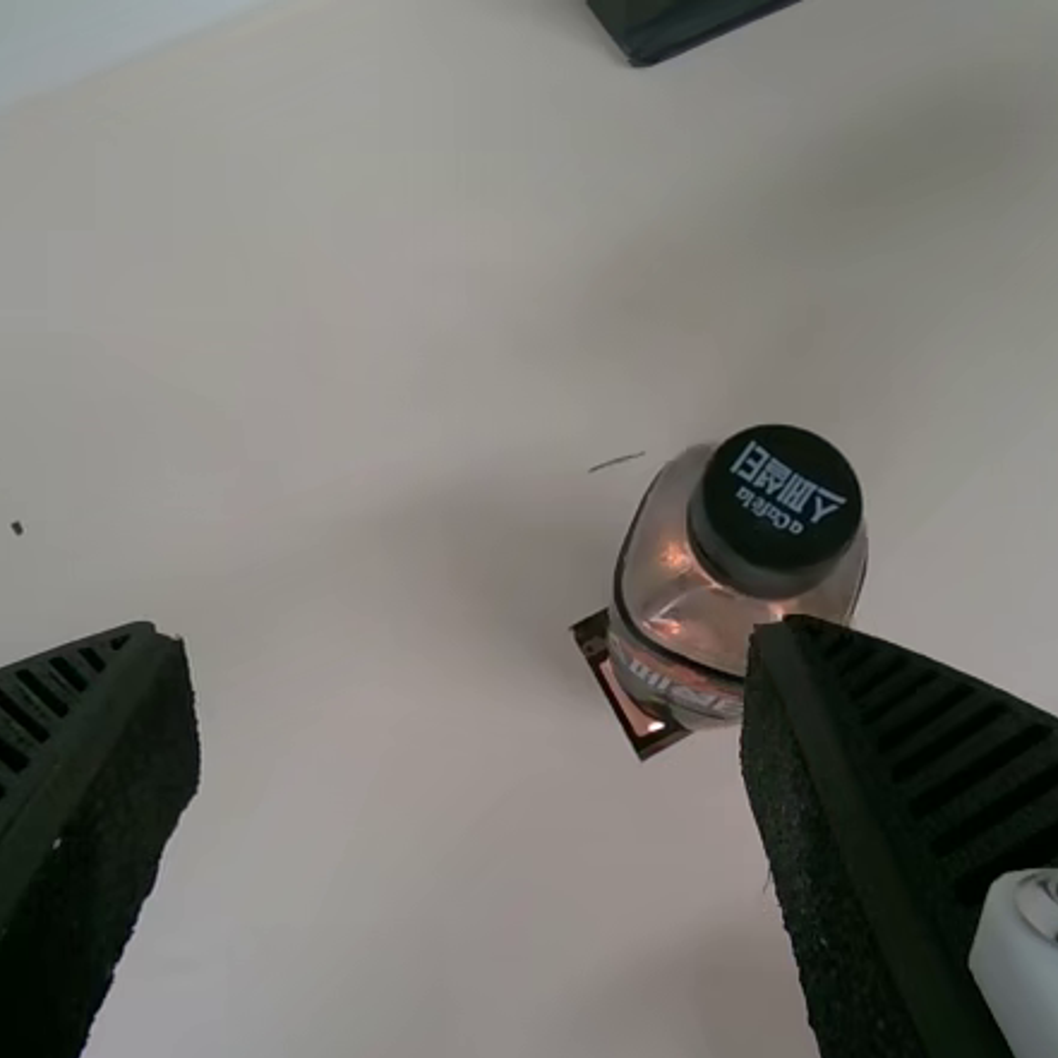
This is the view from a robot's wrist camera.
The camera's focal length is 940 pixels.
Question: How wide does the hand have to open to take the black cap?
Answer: The span of the black cap from edge to edge is 3.7 centimetres.

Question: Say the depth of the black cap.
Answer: The black cap appears at a camera distance of 22.3 centimetres.

